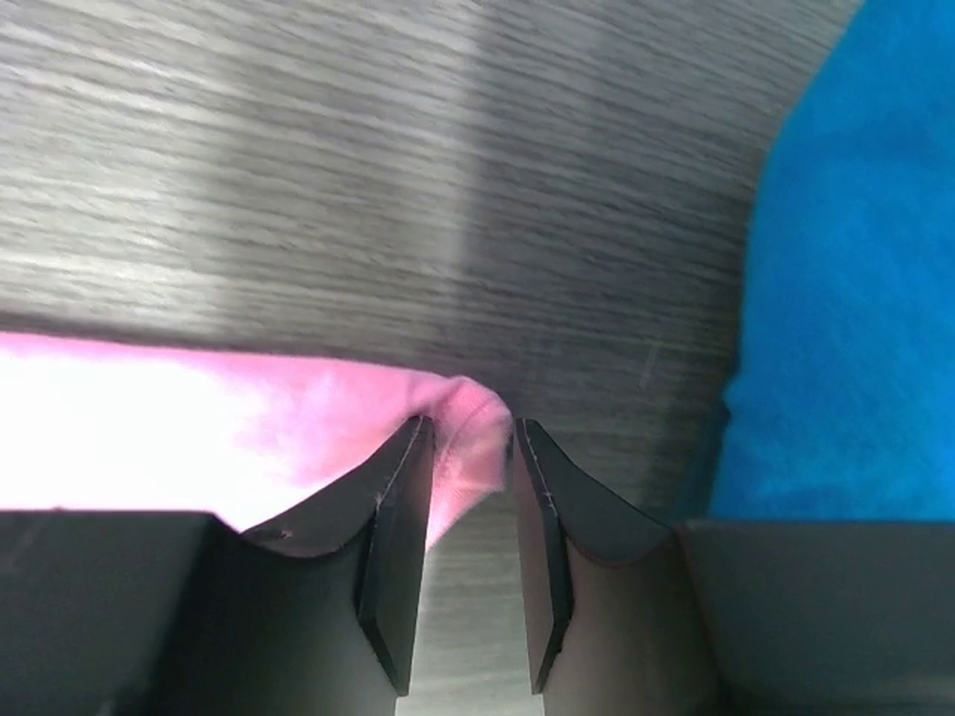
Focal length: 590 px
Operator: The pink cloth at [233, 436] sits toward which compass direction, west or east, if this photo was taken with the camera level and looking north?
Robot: west
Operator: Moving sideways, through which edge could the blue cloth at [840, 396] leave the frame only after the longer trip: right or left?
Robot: left
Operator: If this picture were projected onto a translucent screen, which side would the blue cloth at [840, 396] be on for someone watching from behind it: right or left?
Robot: left
